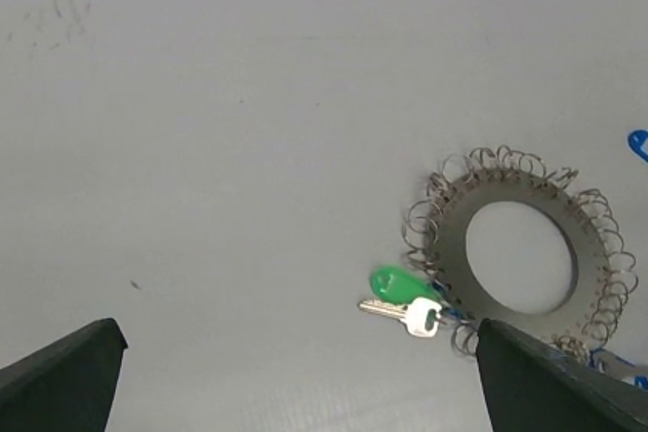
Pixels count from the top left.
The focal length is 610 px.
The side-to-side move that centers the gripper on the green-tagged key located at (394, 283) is 6.0 centimetres to the right.
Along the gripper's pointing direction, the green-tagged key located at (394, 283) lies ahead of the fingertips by 15.3 centimetres.
